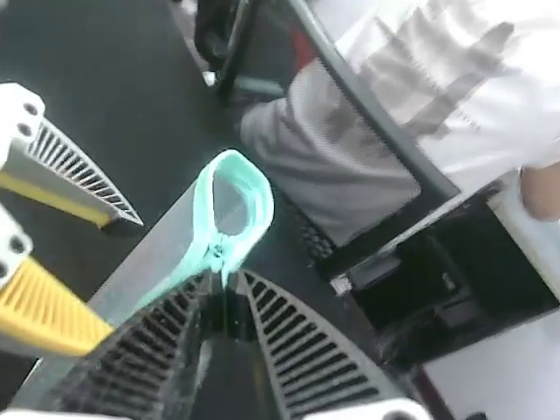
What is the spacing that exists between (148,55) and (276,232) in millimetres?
256

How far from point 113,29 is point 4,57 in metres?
0.140

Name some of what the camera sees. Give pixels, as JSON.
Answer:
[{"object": "pouch", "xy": [234, 202]}]

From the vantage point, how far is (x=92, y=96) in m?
0.453

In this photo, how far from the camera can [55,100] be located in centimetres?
42.3

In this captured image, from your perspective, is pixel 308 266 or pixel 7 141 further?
pixel 308 266

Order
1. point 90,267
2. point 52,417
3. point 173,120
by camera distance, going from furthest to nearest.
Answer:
point 173,120 → point 90,267 → point 52,417

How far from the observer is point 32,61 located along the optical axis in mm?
430

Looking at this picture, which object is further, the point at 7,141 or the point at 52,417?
the point at 7,141

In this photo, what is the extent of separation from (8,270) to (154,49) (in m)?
0.472

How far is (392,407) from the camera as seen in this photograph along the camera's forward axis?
0.255ft

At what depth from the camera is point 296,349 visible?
9.3cm

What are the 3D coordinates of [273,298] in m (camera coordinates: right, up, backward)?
(-0.002, -0.021, -0.108)

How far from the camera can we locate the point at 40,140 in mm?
167

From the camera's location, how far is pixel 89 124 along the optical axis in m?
0.434

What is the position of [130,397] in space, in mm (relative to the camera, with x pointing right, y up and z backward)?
(-27, -33, -81)

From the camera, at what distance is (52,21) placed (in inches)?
18.51

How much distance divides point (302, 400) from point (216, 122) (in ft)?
1.622
